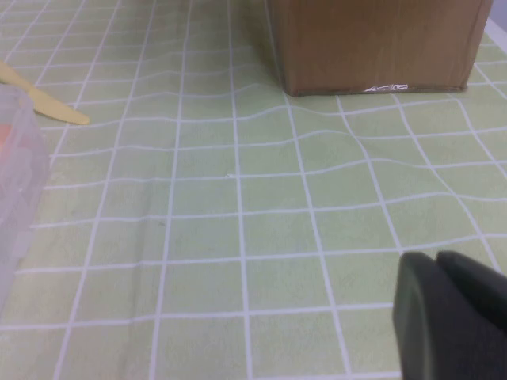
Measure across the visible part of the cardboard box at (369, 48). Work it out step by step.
True size ≈ 21.3 cm
Endpoints: (260, 48), (478, 48)
Apparent size = 478 - 260 = 218 px
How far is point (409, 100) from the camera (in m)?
0.42
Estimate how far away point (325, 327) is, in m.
0.26
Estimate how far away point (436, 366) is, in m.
0.07
